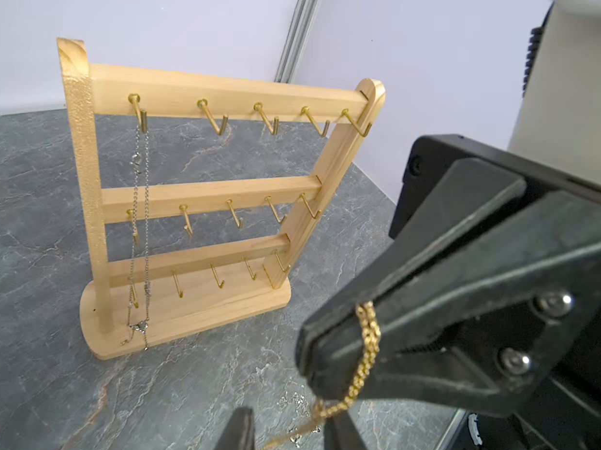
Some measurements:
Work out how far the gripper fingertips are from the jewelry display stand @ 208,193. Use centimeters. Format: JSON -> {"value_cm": 21.1}
